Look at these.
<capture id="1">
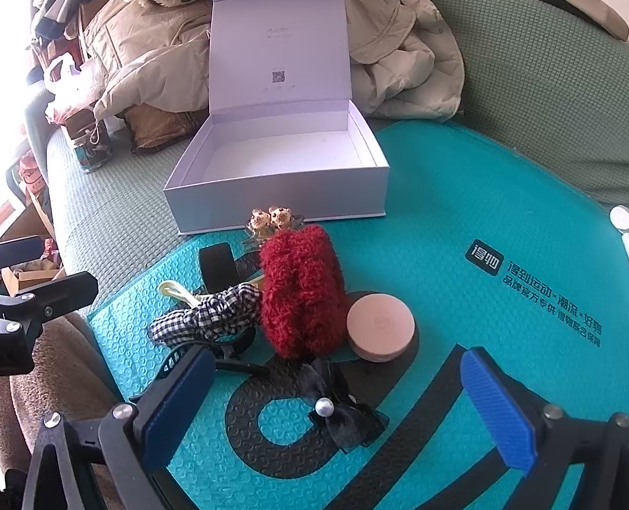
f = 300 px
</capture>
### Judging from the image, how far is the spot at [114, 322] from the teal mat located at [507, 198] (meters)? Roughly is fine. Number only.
0.49

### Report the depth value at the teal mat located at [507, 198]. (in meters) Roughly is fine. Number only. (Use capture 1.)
0.33

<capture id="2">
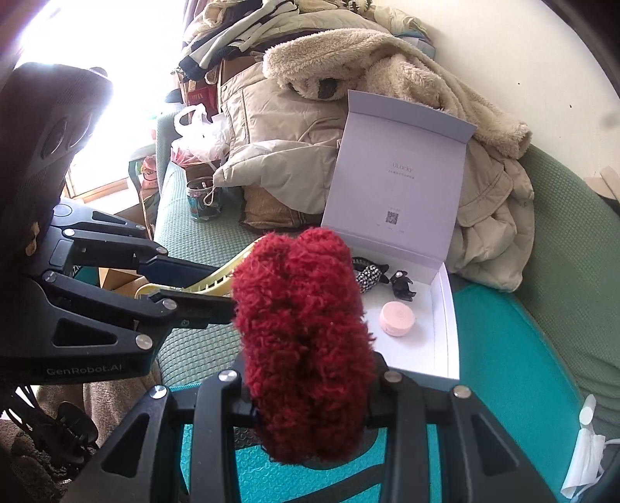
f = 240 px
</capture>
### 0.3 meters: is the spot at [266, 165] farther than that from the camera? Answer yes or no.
yes

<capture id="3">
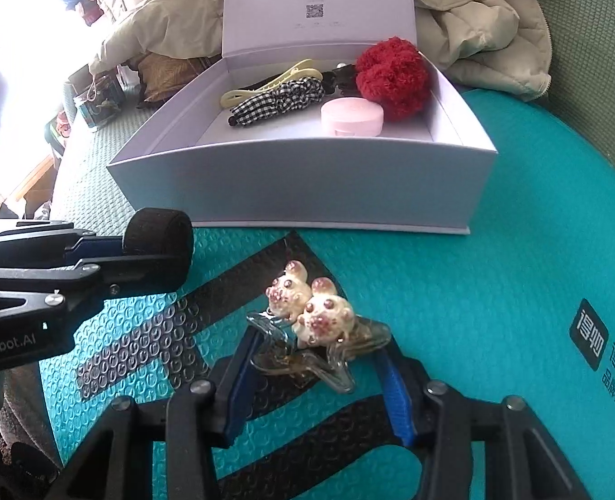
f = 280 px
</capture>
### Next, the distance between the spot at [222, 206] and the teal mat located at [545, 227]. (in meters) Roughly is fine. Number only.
0.22

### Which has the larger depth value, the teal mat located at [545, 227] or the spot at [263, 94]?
spot at [263, 94]

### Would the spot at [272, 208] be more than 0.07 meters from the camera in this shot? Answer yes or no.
yes

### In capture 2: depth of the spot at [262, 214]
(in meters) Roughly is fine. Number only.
0.47

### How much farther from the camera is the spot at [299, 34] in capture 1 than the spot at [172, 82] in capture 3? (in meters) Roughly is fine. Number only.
0.05

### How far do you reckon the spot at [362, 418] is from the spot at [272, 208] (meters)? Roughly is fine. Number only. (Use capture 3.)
0.12

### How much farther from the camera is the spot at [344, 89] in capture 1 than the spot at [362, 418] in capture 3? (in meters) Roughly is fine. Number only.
0.30

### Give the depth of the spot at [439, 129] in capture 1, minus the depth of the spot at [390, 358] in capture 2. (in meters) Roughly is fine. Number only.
0.18

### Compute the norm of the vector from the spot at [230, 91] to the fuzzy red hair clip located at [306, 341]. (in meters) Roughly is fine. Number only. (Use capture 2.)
0.60

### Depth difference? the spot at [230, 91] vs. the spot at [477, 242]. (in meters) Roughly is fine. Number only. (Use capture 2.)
0.07

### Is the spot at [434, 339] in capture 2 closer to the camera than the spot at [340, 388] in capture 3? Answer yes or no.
no

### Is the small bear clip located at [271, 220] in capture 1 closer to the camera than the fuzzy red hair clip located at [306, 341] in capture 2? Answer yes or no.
no

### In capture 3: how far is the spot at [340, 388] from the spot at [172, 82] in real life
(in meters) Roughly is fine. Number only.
0.44

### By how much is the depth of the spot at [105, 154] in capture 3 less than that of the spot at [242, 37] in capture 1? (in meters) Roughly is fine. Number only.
0.09

